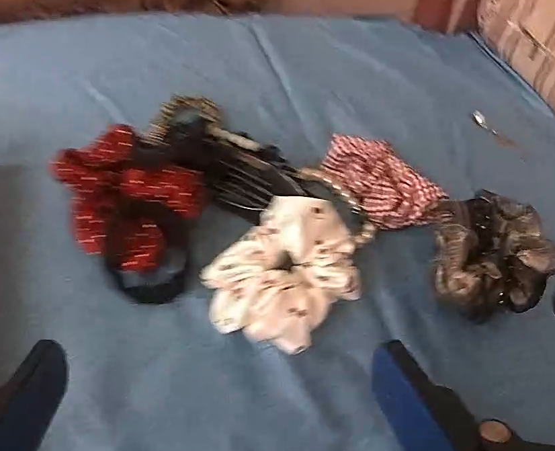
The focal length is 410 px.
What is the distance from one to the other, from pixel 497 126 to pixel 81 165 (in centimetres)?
46.0

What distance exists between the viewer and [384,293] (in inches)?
10.20

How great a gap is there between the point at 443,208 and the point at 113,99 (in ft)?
0.88

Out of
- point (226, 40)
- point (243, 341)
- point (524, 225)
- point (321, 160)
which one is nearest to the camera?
point (243, 341)

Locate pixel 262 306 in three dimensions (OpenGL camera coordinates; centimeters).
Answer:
(-0.7, -3.9, -19.9)

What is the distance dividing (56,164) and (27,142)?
88 mm

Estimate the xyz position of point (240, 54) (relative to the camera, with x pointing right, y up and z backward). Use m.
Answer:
(-0.035, 0.177, -0.401)

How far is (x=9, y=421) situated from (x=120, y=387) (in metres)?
0.12

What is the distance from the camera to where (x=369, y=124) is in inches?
14.66

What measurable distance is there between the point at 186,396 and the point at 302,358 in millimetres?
66

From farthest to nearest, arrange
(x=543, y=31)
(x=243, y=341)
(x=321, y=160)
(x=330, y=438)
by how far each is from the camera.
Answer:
(x=543, y=31)
(x=321, y=160)
(x=243, y=341)
(x=330, y=438)

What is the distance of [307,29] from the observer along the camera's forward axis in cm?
48.6

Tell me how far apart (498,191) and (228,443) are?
1.085 ft

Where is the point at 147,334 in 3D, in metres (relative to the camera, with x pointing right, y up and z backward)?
(-0.067, -0.057, -0.203)

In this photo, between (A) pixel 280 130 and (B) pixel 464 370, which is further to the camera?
(A) pixel 280 130

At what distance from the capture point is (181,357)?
0.657ft

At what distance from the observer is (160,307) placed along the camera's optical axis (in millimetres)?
215

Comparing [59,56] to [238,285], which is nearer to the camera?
[238,285]

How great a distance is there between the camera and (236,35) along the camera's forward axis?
429 mm

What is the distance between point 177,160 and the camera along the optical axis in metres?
0.25

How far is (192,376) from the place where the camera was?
195 millimetres

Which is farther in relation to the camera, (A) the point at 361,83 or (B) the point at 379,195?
(A) the point at 361,83

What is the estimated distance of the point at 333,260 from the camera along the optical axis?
0.22m
